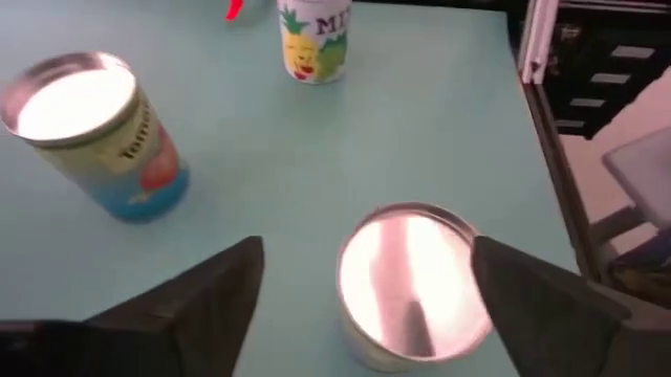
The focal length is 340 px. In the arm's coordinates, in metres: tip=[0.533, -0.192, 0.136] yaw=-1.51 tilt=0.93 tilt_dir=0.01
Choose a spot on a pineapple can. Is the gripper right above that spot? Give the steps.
Pineapple can: at (312, 19)
Where the gripper would land: (358, 281)
Gap right in the picture ≈ -0.027 m
Gap up in the picture ≈ 0.223 m
Picture right, in the arm's axes = (cos(yaw), sin(yaw)) = (cos(-1.51), sin(-1.51)) = (0.061, -0.998)
Picture up, in the arm's axes = (-sin(yaw), cos(yaw)) = (0.998, 0.061)
Move = gap right × picture right + gap up × picture up = -0.027 × (0.061, -0.998) + 0.223 × (0.998, 0.061) = (0.221, 0.041) m
Goal = tip + move = (0.533, -0.192) + (0.221, 0.041) = (0.754, -0.151) m
Length of the move = √(0.221² + 0.041²) = 0.225 m
Lined up (within 0.02 m)? 0.225 ≥ 0.02, so no
